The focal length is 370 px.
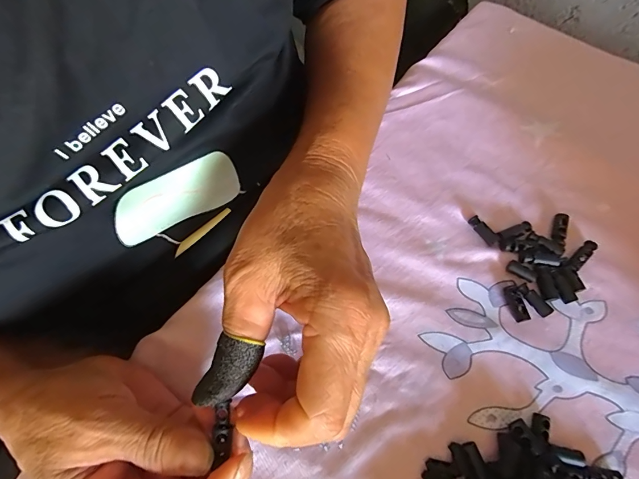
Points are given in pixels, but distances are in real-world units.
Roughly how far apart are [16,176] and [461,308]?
0.863ft

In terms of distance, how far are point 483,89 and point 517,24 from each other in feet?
0.319

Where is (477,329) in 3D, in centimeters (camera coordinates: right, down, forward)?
(10.4, 6.0, 24.9)

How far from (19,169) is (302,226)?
0.131 metres

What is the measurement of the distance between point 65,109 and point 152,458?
0.521 feet

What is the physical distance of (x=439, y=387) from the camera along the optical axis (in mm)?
235

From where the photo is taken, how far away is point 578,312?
0.255 metres

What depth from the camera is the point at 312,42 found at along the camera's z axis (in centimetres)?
26.6

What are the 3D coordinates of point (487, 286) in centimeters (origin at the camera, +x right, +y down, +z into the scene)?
(11.8, 3.3, 26.4)

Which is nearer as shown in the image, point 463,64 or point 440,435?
point 440,435

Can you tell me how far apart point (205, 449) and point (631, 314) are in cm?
27.9

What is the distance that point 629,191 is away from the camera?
29.2 centimetres

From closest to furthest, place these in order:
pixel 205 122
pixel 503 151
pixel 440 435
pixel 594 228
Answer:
pixel 205 122 < pixel 440 435 < pixel 594 228 < pixel 503 151

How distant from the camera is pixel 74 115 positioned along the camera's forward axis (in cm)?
16.4

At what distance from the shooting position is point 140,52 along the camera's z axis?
163mm

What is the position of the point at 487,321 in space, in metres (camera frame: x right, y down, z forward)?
(0.113, 0.055, 0.252)

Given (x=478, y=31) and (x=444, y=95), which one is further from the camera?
(x=478, y=31)

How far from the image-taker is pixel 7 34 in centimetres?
13.3

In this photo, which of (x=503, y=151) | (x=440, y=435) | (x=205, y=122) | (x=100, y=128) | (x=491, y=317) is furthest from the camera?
(x=503, y=151)

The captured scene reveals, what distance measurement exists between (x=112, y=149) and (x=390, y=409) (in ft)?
0.702

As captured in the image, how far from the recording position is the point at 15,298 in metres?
0.216

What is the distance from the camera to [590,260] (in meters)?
0.266
